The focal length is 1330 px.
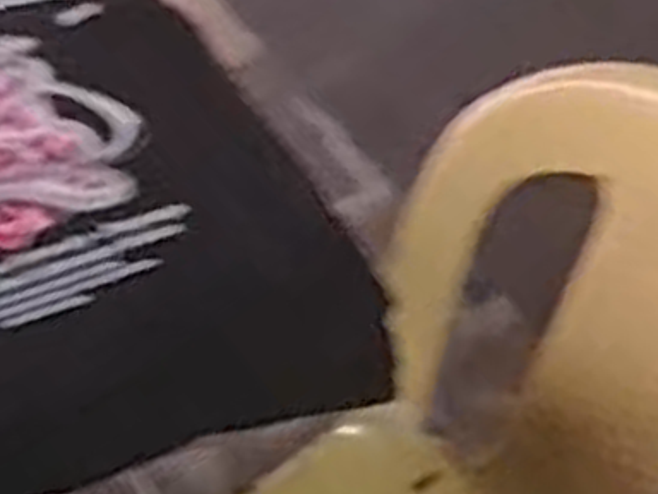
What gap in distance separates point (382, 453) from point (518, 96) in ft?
1.316

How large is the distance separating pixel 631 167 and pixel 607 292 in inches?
4.89

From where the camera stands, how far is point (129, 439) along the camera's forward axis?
3.221 ft

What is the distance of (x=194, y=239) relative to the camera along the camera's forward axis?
1.080 metres

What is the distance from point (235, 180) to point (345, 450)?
15.35 inches

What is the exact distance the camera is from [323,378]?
101.5cm

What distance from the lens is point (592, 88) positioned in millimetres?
1201

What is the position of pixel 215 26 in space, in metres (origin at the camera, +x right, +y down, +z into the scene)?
(-0.237, -0.460, 2.758)

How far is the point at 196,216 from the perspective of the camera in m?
1.096

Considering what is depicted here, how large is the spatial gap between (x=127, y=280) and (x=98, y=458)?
0.477 feet

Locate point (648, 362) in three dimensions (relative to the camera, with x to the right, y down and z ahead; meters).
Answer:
(0.286, 0.104, 1.242)

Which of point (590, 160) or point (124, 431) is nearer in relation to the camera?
point (124, 431)

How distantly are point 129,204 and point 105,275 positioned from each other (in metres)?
0.081

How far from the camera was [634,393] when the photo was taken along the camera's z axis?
125.3 cm

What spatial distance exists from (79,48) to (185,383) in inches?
17.51

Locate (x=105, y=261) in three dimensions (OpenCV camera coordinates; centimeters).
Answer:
(-18.0, 1.2, 105.8)

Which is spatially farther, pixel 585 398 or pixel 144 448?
pixel 585 398

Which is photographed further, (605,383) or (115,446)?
(605,383)

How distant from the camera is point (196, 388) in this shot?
979 mm

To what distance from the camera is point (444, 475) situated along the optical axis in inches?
54.25

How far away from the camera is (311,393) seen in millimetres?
1022
